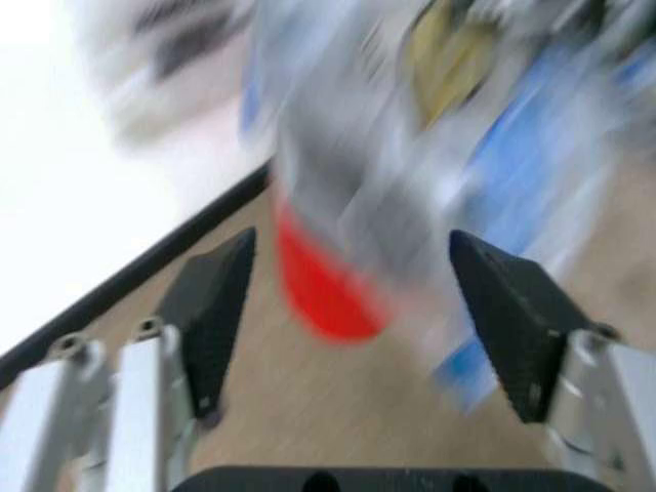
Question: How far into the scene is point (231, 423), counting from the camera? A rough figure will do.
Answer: Roughly 53 centimeters from the viewpoint.

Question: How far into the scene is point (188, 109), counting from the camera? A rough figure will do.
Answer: Roughly 48 centimeters from the viewpoint.

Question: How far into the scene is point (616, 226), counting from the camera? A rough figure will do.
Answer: Roughly 71 centimeters from the viewpoint.

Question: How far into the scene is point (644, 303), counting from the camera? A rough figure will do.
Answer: Roughly 64 centimeters from the viewpoint.

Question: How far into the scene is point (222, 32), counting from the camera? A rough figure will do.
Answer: Roughly 45 centimeters from the viewpoint.

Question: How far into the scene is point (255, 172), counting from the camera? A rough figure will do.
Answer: Roughly 68 centimeters from the viewpoint.

